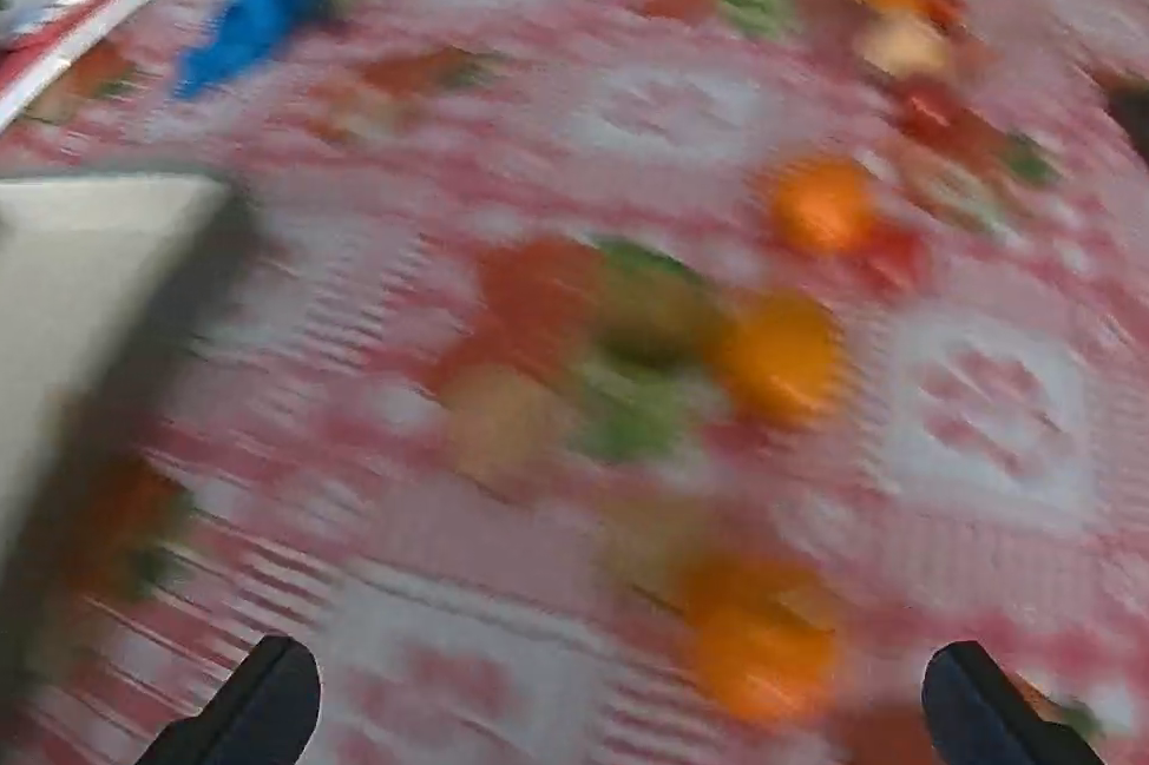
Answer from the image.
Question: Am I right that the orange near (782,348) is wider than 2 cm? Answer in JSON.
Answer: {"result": true}

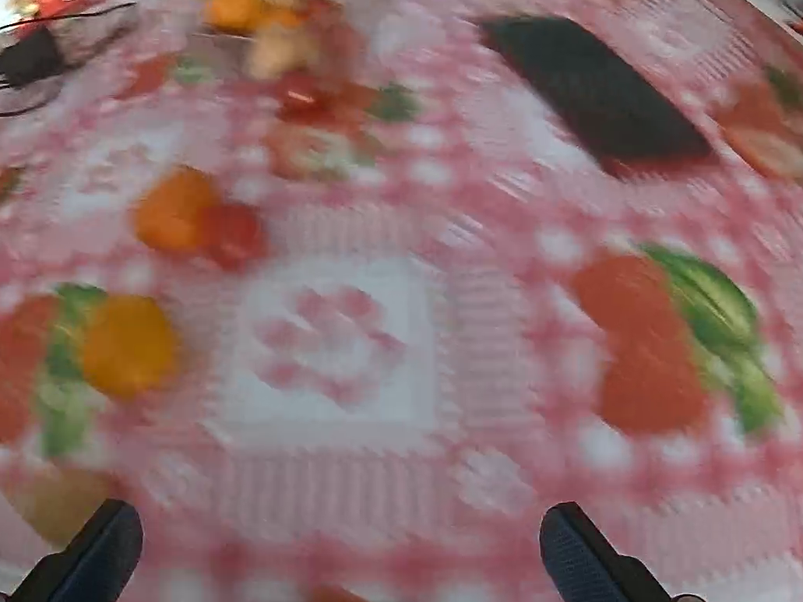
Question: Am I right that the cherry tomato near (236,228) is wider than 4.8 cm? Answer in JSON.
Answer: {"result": false}

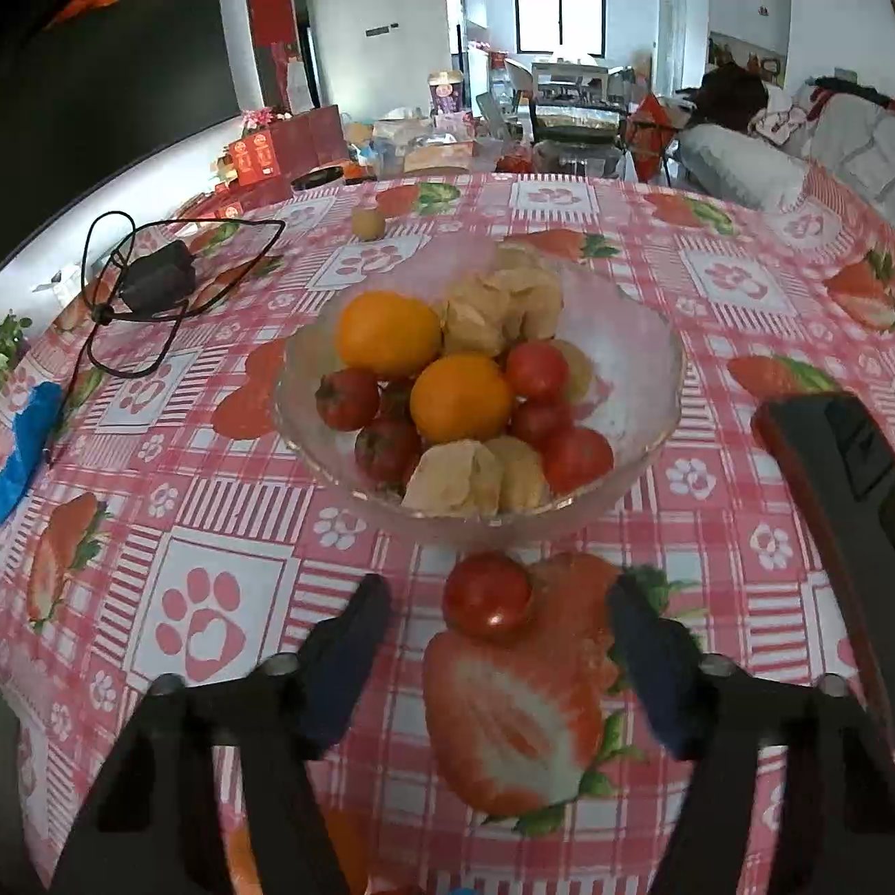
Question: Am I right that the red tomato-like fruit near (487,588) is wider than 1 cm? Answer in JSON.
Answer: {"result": true}

